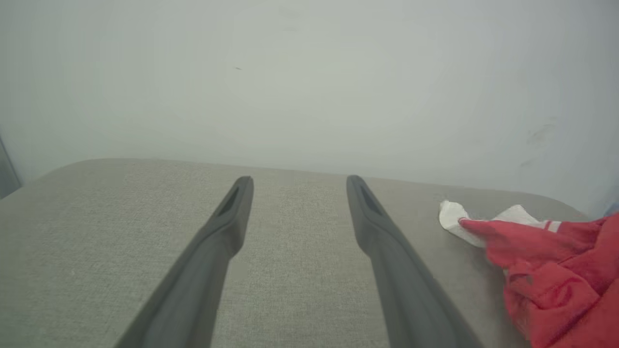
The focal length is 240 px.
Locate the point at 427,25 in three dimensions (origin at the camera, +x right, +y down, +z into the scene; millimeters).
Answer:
(264, -313, 509)

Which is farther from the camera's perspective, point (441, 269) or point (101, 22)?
point (101, 22)

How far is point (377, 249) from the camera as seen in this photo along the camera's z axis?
7.4 cm

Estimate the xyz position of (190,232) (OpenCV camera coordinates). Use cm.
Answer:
(-13.8, 7.8, 27.8)

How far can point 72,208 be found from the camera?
29.3cm

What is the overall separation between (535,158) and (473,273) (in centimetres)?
65.1

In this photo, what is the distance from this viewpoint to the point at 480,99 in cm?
59.2

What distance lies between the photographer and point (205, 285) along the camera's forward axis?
6.0 cm

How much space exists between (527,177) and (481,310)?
70.4 centimetres

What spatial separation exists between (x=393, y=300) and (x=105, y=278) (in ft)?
0.899

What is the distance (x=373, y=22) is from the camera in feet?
1.641

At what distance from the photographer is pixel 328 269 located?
0.257m

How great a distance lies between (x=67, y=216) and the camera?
28.0 cm

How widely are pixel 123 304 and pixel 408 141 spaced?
2.089ft

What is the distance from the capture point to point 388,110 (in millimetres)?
588

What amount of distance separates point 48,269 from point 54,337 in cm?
7.8

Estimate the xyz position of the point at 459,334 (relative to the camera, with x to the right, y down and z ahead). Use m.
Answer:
(0.032, 0.036, 0.048)

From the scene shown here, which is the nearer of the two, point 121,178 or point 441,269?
point 441,269

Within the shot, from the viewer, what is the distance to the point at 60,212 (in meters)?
0.284

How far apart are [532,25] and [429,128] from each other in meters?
0.326

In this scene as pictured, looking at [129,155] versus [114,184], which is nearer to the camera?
[114,184]

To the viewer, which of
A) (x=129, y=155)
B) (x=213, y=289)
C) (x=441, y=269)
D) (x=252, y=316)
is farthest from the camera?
(x=129, y=155)

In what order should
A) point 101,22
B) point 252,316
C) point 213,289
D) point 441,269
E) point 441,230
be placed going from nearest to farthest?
point 213,289, point 252,316, point 441,269, point 441,230, point 101,22
